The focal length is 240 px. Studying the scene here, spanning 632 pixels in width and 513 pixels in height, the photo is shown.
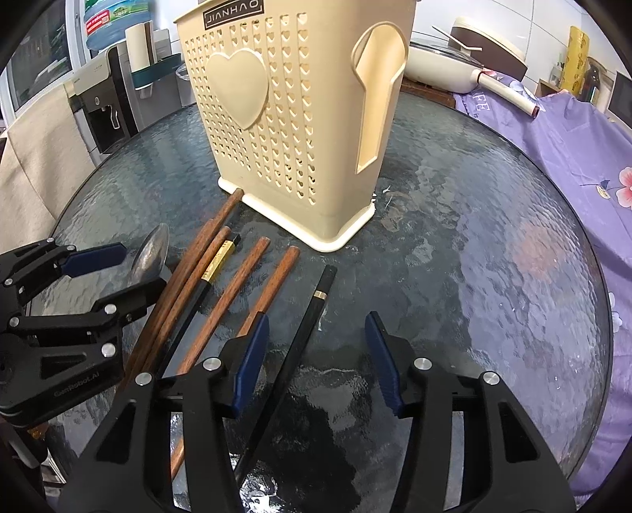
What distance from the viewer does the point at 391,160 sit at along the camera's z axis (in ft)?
0.77

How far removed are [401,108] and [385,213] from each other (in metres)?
0.30

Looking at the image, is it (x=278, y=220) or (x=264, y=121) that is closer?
(x=264, y=121)

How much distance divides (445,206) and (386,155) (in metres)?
0.09

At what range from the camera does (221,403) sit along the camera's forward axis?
2.40 inches

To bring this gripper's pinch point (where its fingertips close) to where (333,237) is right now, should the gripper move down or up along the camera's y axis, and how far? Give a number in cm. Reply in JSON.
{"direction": "up", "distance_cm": 4.8}

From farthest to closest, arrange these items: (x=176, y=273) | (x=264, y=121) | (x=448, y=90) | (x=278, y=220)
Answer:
(x=448, y=90) > (x=278, y=220) > (x=176, y=273) > (x=264, y=121)

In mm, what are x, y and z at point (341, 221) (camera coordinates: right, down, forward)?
(16, -20, 148)

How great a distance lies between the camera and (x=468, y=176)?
0.23 metres

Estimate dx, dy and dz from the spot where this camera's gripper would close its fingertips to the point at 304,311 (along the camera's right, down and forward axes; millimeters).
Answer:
(-8, -4, 6)

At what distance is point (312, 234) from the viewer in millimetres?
158

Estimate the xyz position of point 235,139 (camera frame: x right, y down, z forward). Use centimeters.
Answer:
(-5.4, -7.7, 14.3)

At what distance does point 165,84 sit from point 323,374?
100.0 centimetres

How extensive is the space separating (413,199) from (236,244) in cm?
14.9

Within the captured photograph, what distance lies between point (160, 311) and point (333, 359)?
10.5cm

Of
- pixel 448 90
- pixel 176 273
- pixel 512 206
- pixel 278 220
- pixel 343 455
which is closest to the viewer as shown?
pixel 343 455

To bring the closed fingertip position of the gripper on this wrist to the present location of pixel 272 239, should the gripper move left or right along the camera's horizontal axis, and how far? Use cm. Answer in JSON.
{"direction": "left", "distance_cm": 3.1}

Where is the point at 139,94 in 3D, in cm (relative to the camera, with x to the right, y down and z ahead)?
(-57.4, -52.3, 49.8)

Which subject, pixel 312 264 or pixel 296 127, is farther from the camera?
pixel 312 264

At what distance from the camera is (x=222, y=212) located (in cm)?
17.1

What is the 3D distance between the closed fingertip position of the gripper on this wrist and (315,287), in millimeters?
23

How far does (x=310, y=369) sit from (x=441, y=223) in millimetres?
149

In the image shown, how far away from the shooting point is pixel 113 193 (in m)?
0.22

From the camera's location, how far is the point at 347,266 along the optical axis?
15.4 cm

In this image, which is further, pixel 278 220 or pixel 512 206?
pixel 512 206

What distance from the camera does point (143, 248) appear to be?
13.0 cm

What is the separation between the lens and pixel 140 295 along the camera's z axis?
10.6cm
